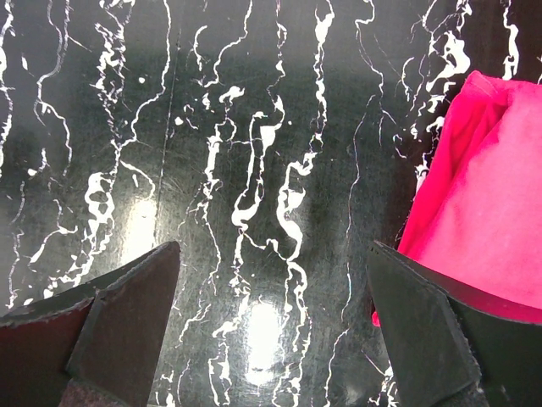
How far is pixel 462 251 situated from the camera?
253 millimetres

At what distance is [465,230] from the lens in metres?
0.25

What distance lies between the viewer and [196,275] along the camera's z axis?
0.29 meters

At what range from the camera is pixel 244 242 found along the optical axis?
297mm

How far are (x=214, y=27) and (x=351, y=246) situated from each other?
0.757 ft

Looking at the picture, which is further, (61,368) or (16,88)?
(16,88)

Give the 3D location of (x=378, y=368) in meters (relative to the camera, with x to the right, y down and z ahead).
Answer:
(0.095, 0.148, 0.303)

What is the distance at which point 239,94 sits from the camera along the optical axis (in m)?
0.29

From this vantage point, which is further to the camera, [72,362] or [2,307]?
[2,307]

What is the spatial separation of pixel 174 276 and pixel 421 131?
0.844 feet

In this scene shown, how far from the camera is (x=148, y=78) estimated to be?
292 mm

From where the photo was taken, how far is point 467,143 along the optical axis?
27.3 centimetres

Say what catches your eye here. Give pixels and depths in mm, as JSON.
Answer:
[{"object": "magenta t-shirt", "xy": [491, 212], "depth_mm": 241}]

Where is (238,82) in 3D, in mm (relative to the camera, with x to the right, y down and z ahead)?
(-32, -111, 295)

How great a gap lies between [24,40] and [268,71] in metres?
0.21

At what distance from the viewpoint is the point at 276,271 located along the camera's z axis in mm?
298

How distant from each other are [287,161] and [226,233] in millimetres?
84

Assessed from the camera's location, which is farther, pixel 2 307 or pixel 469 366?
pixel 2 307
